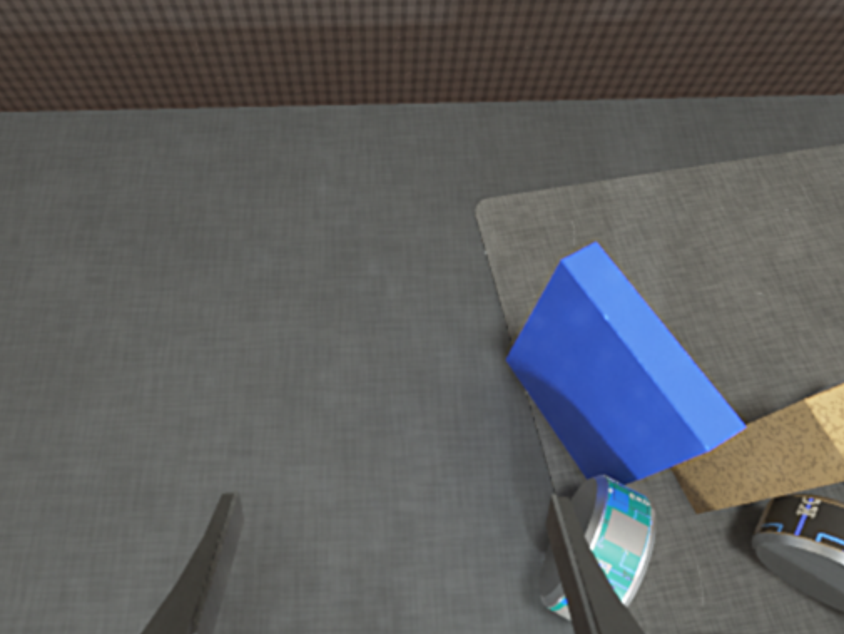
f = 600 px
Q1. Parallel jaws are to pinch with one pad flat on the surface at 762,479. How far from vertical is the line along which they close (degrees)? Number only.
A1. 90

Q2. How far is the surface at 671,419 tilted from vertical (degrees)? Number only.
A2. 1

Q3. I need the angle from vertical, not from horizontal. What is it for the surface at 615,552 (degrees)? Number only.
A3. 84

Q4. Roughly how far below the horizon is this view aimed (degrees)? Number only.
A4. 65

